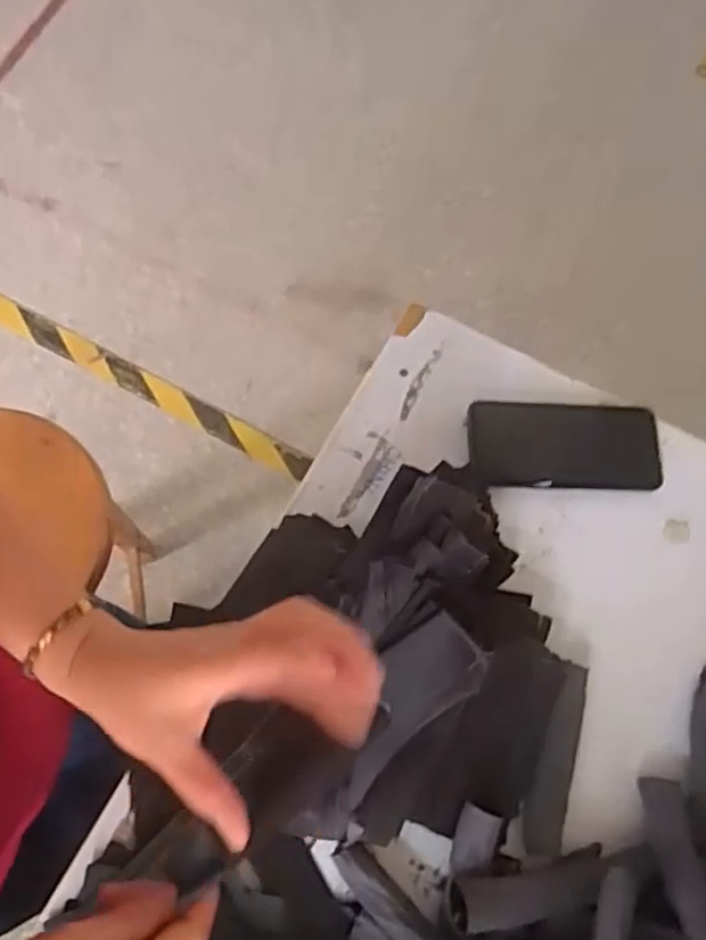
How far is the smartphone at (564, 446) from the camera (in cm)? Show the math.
Edge pixels: (467, 444), (660, 449)
Physical size parallel to the image plane ≈ 16.9 cm
Size in the image = √((660 - 467)² + (449 - 444)²) = 193 px
Focal length ≈ 750 px
Distance from the camera = focal length × physical size / size in the image = 750 × 16.9 / 193 = 65.7 cm
